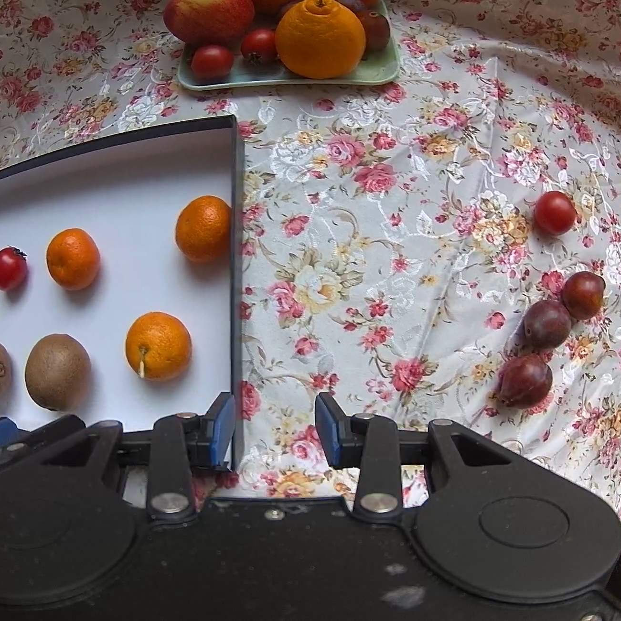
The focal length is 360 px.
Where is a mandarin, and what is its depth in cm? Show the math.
Pixel: (159, 347)
Opposite edges: (158, 311), (158, 380)
Size in pixels = 380 - 311 = 69 px
Physical size ≈ 4.0 cm
Depth = focal length · physical size / size in pixels = 360 · 4.0 / 69 = 20.9 cm
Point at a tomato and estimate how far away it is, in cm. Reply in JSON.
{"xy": [10, 266], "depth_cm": 22.0}
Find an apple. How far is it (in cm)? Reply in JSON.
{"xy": [196, 22], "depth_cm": 20.0}
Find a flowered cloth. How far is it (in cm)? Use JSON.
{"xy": [395, 259], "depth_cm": 21.8}
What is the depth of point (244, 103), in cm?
24.2
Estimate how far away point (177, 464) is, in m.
0.069
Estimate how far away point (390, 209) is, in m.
0.221
